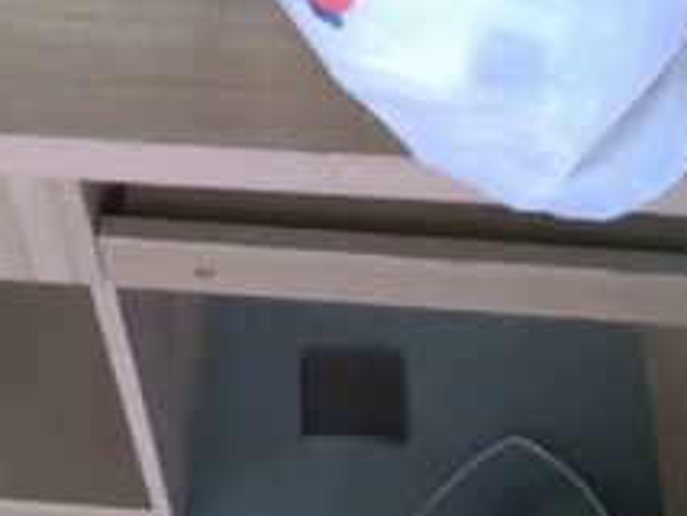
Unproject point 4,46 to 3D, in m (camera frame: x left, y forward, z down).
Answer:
(0.156, 0.478, -0.097)

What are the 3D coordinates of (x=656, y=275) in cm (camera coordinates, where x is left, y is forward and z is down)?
(-15.8, 56.0, 1.0)

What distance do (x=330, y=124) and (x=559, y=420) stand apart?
30.72 inches

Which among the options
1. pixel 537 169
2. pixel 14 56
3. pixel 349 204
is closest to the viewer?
pixel 537 169

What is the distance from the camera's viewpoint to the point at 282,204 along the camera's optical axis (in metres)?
0.569

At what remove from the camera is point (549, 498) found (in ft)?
3.678

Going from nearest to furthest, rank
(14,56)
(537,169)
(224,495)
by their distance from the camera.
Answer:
1. (537,169)
2. (14,56)
3. (224,495)

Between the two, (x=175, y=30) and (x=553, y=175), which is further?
(x=175, y=30)

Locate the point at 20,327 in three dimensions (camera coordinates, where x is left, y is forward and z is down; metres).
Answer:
(0.327, 1.051, 0.072)

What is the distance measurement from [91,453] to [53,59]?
58.9 centimetres

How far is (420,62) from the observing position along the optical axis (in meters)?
0.398

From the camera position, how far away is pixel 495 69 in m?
0.397

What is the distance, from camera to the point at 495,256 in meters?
0.567

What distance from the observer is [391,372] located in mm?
1191

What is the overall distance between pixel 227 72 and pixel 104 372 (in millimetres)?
609

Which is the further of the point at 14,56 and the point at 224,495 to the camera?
the point at 224,495

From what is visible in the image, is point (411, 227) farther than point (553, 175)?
Yes

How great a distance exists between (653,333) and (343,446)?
364 millimetres

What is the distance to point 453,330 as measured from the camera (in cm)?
122.7

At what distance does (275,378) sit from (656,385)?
16.02 inches

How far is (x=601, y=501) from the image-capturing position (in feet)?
3.689

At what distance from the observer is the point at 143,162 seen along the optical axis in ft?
1.513

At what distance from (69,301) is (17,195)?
0.587m
